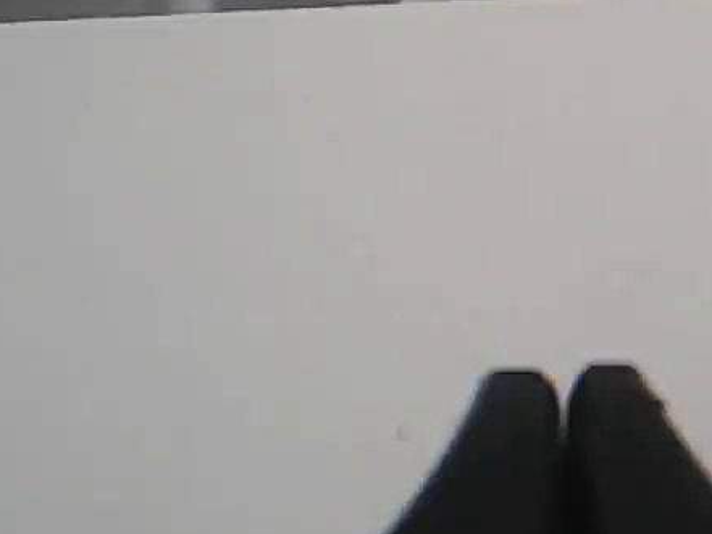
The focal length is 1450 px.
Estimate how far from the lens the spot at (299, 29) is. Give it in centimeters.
60.4 centimeters.

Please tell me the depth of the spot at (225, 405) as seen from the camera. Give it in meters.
0.421 meters.

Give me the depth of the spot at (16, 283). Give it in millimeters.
482 millimeters.

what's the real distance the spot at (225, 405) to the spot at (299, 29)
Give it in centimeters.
22.8 centimeters.

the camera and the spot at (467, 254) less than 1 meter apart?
Yes.

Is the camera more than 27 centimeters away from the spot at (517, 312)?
Yes.

